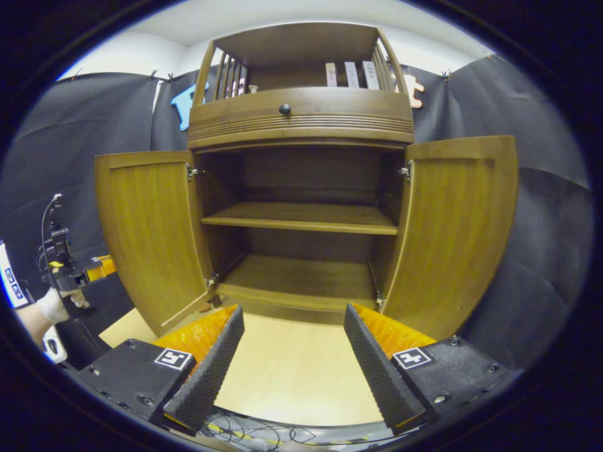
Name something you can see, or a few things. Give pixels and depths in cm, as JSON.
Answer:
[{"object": "table", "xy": [291, 376], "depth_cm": 37.5}, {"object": "single round knob", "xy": [285, 109], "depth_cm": 37.4}]

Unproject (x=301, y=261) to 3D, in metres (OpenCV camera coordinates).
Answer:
(-0.001, 0.180, 0.880)

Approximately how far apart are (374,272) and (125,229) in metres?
0.809

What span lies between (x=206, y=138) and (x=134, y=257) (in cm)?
37.6

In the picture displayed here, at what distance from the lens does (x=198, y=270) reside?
552mm

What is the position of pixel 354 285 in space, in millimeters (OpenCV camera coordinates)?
(196, 246, 681)

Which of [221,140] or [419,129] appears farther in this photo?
[419,129]

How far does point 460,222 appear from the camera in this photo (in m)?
0.224

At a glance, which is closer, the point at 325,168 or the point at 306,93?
the point at 306,93

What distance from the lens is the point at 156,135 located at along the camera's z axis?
810mm

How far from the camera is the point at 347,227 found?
467mm

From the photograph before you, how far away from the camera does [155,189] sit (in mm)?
371

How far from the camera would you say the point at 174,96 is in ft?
2.497

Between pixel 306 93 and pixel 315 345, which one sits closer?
pixel 306 93

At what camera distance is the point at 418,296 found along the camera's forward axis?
333mm

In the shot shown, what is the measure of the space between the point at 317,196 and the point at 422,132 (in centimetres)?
70.6

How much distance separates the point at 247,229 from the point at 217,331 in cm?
84.1

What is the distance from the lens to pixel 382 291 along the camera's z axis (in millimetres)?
535
